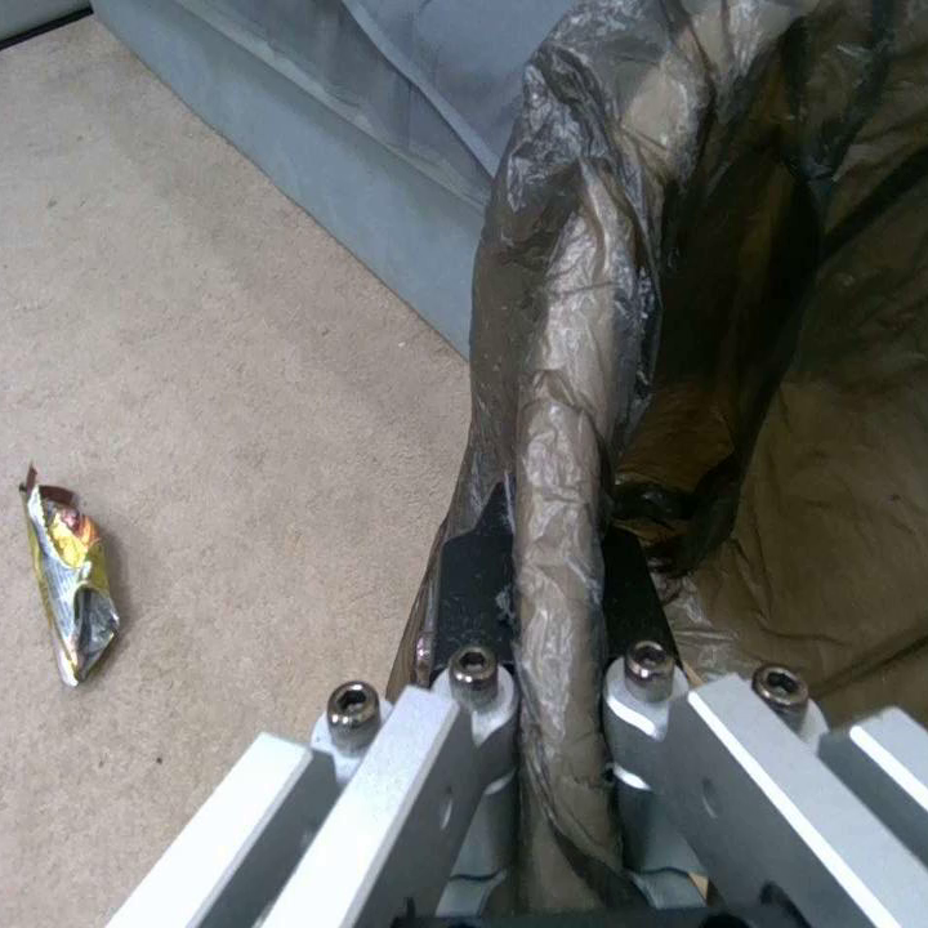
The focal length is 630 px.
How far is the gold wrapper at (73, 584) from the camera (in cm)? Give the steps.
Real size ≈ 18.2 cm
Opposite edges: (53, 487), (91, 666)
Apparent size = √((91 - 53)² + (666 - 487)²) = 183 px
Distance from the camera = focal length × real size / apparent size = 630 × 18.2 / 183 = 62.7 cm
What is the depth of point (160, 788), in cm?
49.9
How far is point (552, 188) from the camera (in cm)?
12.5
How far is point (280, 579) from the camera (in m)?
0.60
